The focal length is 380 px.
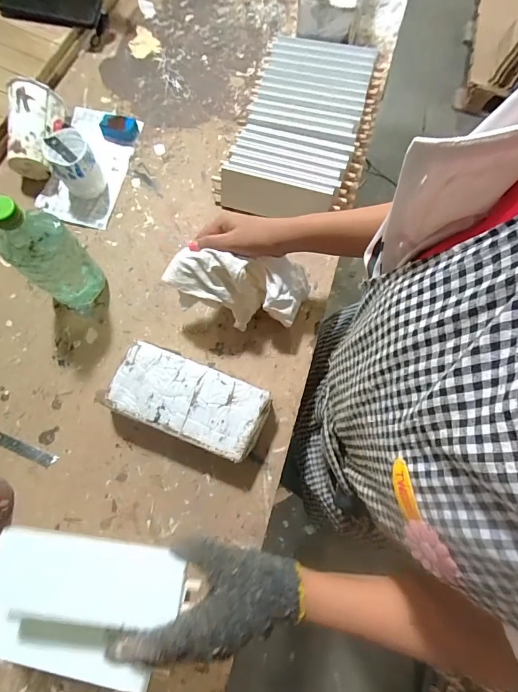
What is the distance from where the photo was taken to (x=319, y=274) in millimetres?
610

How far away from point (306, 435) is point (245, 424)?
0.188 metres

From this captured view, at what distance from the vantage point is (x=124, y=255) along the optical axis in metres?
0.631

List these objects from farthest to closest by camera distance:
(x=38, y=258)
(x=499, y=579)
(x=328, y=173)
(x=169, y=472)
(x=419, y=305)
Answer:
(x=328, y=173), (x=169, y=472), (x=38, y=258), (x=419, y=305), (x=499, y=579)

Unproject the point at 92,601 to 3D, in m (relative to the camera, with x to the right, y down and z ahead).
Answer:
(-0.154, 0.235, 0.347)

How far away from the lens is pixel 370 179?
5.302 ft

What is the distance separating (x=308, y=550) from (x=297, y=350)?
0.952 meters

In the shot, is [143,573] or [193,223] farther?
[193,223]

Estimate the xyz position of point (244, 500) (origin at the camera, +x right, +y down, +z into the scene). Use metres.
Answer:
(-0.020, 0.211, 0.514)

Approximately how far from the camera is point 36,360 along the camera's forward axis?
58.3 centimetres

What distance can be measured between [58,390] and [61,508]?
166mm

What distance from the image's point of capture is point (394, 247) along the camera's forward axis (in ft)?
1.024

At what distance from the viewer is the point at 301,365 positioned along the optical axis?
567 millimetres

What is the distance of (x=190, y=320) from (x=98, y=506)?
0.962ft

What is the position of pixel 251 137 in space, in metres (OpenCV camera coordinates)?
(-0.013, -0.339, 0.620)

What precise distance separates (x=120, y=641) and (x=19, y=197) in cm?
69.0

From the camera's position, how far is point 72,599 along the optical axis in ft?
1.135

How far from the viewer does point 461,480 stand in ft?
0.712

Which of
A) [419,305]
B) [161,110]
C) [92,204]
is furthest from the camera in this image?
[161,110]

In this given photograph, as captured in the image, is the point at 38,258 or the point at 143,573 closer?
the point at 143,573

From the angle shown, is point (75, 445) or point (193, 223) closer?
point (75, 445)

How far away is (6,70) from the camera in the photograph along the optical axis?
0.712 meters

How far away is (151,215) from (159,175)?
8.3 centimetres
